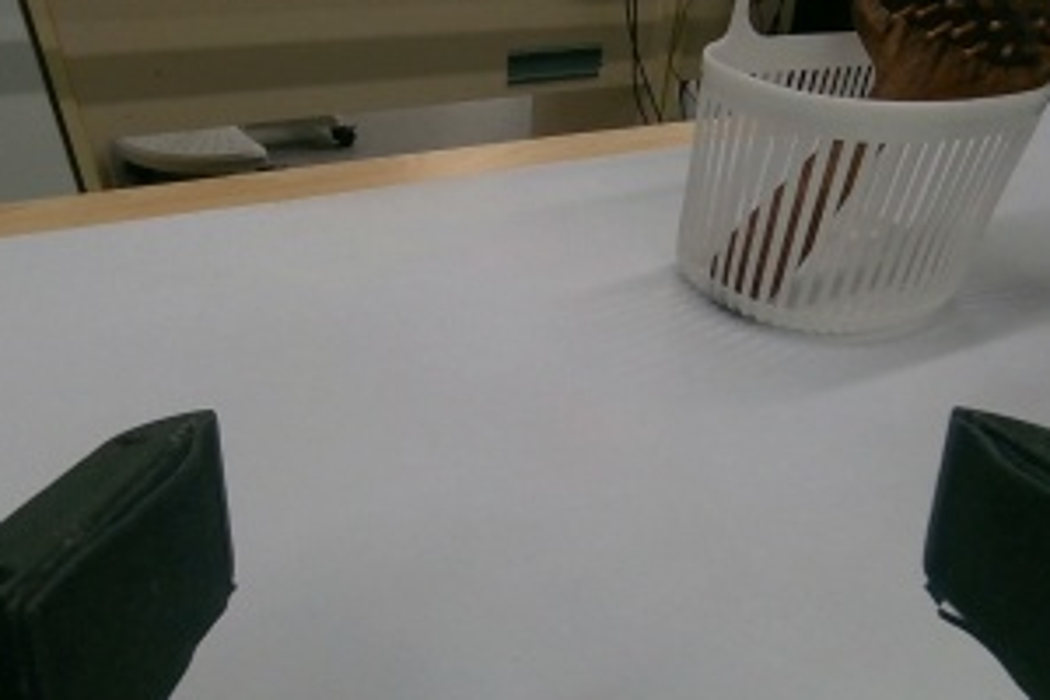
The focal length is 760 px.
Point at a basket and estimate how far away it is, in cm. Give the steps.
Position in the image: (848, 201)
Opposite edges: (693, 125), (984, 227)
Apparent size = √((984 − 693)² + (227 − 125)²) = 308 px
Real size ≈ 11.8 cm
Distance from the camera = focal length × real size ÷ apparent size = 760 × 11.8 ÷ 308 = 29.1 cm
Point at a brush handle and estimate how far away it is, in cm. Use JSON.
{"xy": [782, 222], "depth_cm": 28.1}
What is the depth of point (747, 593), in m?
0.203
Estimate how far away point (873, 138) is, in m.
0.252
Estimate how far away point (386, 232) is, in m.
0.369
